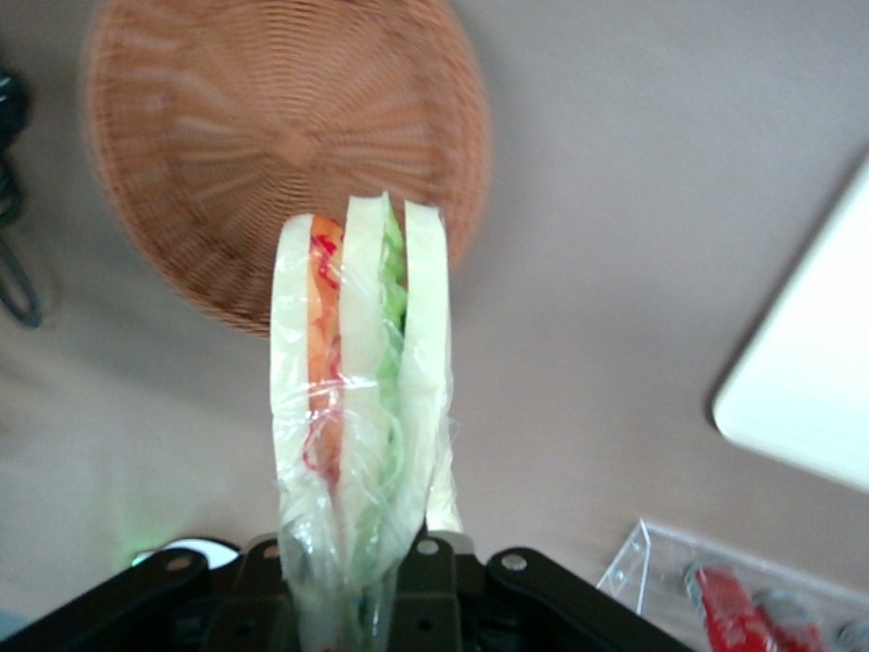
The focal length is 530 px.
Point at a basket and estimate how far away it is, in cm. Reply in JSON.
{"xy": [239, 116], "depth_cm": 41.0}
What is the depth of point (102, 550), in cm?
62.5
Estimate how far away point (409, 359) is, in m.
0.121
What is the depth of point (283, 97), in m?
0.402
